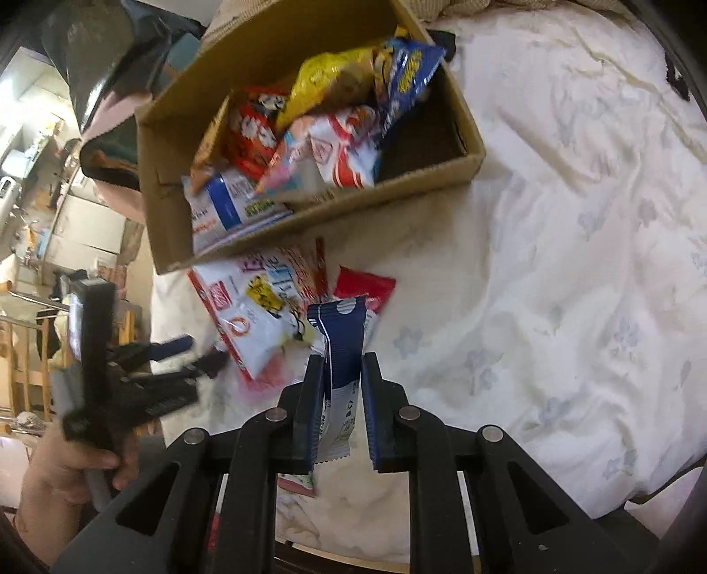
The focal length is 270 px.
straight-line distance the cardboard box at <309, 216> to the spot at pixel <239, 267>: 74 mm
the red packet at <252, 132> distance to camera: 189 mm
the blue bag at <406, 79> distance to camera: 116 mm
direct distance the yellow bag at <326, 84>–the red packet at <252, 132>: 88 mm
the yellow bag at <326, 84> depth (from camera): 130 mm
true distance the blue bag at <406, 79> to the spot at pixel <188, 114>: 254 mm
